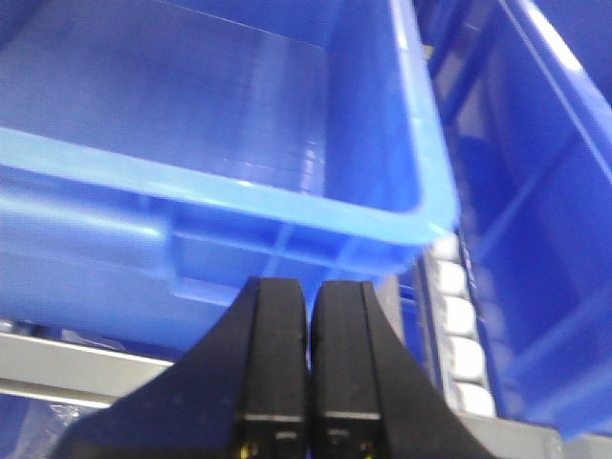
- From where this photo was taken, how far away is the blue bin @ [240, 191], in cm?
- 17.8 centimetres.
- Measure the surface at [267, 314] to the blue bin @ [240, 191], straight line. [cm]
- 8.3 centimetres.
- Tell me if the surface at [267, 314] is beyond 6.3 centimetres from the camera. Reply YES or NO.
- YES.
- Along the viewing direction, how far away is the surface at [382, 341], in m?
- 0.095 metres.
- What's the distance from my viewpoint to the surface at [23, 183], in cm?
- 17.6 centimetres.
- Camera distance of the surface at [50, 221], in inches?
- 7.3 inches.
